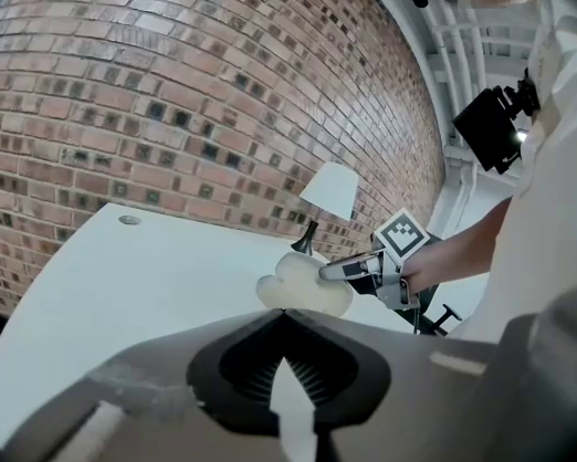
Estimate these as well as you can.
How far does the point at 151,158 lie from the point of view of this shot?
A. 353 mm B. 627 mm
A
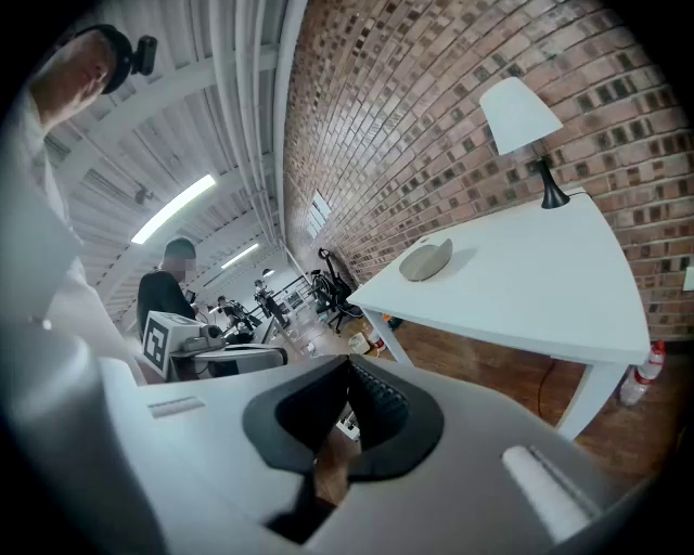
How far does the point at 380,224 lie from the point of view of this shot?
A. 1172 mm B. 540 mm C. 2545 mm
A
